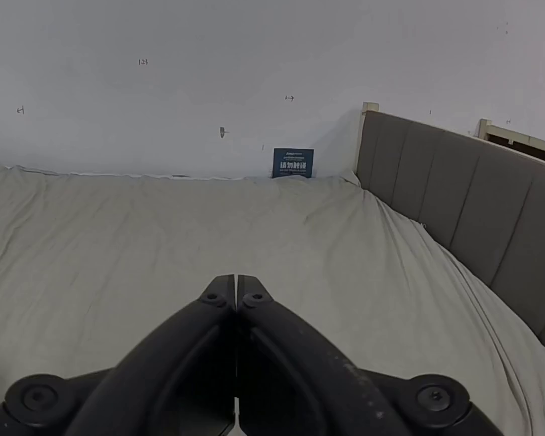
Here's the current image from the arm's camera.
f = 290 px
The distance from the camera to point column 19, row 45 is 0.756 m.
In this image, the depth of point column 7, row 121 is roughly 0.901 m.
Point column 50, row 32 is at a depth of 0.772 m.
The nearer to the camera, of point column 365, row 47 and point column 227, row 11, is point column 227, row 11.
